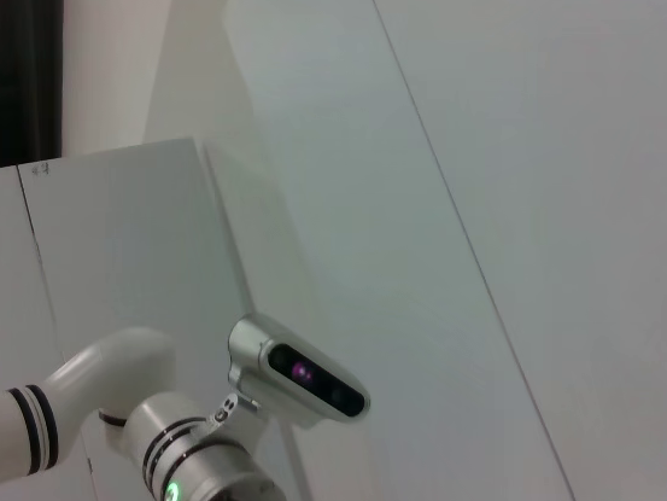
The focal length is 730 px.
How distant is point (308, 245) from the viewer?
1.042 m

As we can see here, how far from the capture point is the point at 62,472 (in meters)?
1.269

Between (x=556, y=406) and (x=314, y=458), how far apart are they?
62.8 cm

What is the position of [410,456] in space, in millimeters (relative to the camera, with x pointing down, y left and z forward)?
(248, -93, 874)

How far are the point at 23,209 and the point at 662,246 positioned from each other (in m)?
1.225

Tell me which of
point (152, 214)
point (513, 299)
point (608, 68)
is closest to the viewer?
point (608, 68)

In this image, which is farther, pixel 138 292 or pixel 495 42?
pixel 138 292

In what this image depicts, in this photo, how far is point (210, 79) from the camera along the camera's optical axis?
4.325 feet

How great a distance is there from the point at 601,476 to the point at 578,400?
0.207 feet

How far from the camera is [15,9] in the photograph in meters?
2.949

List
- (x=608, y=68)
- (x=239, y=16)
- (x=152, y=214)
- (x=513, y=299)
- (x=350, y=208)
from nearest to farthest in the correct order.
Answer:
(x=608, y=68) < (x=513, y=299) < (x=350, y=208) < (x=239, y=16) < (x=152, y=214)

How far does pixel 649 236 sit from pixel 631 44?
13.1cm

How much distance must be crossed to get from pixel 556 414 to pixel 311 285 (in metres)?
0.494

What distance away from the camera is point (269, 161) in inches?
44.15

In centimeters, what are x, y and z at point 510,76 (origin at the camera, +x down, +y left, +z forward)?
(-14.3, -14.6, 60.7)

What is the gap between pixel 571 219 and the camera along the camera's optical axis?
57.5 centimetres

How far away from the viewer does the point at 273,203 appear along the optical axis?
1.148 meters

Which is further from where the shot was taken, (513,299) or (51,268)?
(51,268)

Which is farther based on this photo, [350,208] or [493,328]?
[350,208]

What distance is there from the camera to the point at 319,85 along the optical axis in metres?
0.923

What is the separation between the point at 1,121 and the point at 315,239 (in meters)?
3.212

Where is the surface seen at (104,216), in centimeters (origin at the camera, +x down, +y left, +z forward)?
(-6.5, 44.4, 142.7)

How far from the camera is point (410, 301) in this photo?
0.812 metres
